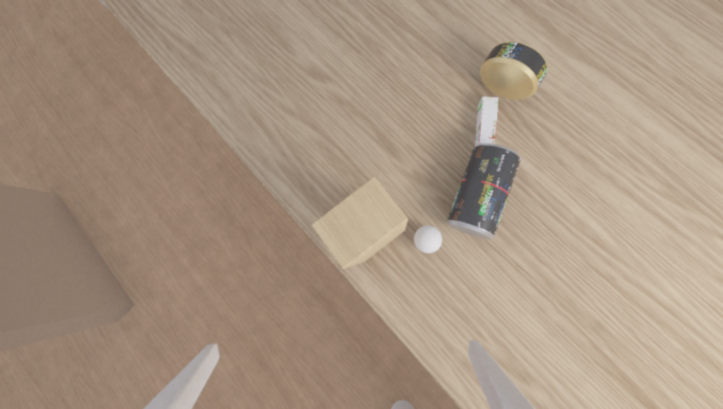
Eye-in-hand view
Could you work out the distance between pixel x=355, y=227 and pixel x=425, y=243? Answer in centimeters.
16

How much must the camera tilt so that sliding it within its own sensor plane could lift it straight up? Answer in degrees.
79

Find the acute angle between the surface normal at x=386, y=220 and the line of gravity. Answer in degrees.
0

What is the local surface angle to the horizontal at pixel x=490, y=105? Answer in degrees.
0

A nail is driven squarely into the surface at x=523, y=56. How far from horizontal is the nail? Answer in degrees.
87

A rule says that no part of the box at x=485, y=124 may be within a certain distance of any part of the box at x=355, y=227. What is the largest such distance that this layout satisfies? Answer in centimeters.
16

